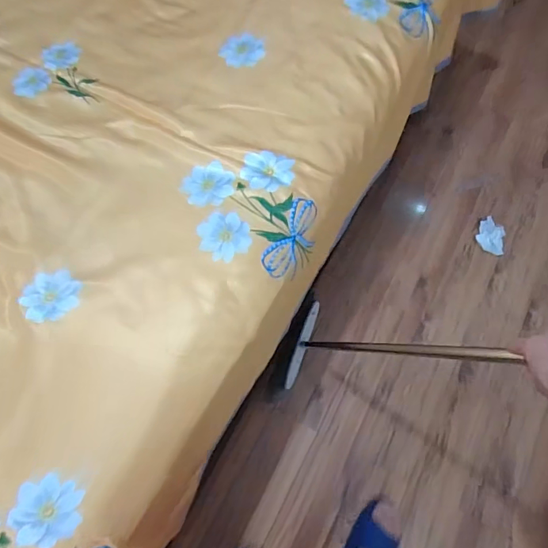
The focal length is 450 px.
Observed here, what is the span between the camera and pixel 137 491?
0.631m

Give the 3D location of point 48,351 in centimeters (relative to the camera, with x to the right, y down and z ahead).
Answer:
(-34.2, 11.8, 67.5)

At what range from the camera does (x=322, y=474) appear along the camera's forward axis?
110.3 cm

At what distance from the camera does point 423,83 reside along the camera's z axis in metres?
1.055

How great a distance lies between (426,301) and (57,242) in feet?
3.102

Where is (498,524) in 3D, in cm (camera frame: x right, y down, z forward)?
(52.9, 59.0, 105.3)

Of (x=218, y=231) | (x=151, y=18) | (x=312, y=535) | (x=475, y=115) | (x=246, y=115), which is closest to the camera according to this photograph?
(x=218, y=231)

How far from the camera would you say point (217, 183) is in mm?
784

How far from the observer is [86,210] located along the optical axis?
0.768m

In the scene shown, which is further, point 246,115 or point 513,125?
point 513,125

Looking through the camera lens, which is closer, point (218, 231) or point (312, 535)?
point (218, 231)

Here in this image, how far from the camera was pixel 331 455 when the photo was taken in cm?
111.6

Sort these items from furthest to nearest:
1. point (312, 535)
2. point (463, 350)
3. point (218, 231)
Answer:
1. point (463, 350)
2. point (312, 535)
3. point (218, 231)

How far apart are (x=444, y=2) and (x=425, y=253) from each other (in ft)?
2.045

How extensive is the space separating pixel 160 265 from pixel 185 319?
0.099 metres

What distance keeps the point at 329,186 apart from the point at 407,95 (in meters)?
0.358

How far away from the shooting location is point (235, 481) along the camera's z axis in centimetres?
109.5

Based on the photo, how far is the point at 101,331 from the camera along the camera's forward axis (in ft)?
2.226

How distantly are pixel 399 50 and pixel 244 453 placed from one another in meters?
0.977

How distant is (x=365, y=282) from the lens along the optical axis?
1.244 metres

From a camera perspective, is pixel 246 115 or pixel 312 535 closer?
pixel 246 115

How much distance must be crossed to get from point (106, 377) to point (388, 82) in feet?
2.465

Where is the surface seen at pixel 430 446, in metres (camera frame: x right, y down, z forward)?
(0.393, 0.433, 1.118)
